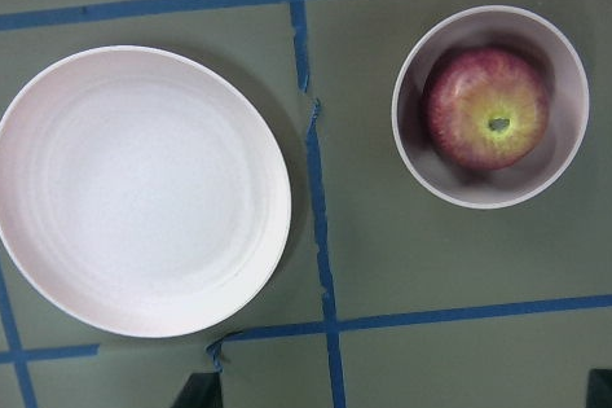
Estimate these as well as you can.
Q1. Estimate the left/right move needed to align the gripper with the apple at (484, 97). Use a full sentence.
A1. The lateral offset of the apple at (484, 97) from the gripper fingertips is 0.056 meters to the right.

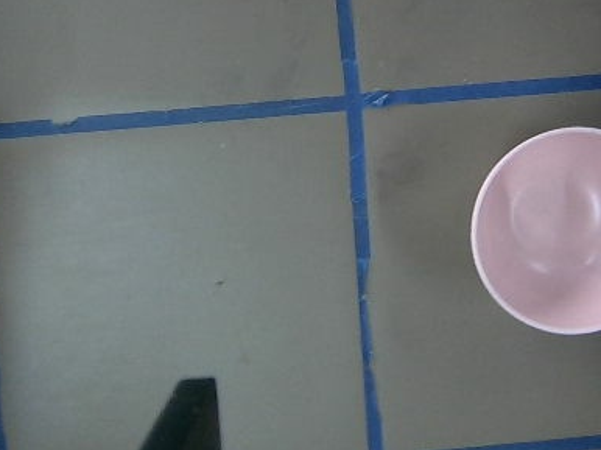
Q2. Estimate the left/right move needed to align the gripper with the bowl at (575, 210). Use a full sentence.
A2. The lateral offset of the bowl at (575, 210) from the gripper fingertips is 0.110 meters to the right.

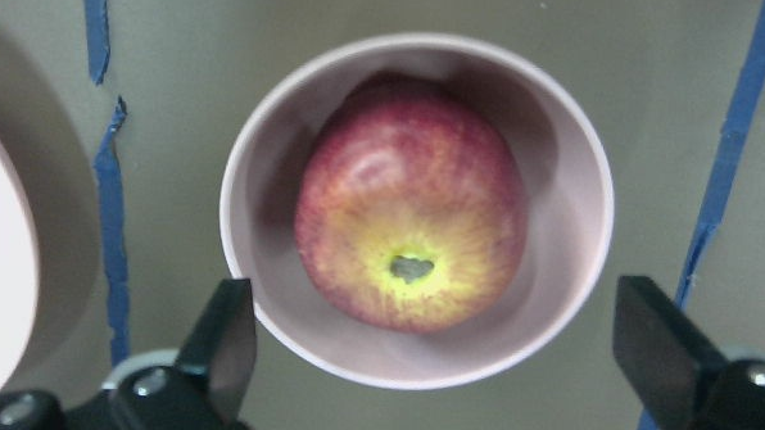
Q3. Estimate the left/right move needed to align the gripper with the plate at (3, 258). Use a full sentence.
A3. The lateral offset of the plate at (3, 258) from the gripper fingertips is 0.165 meters to the left.

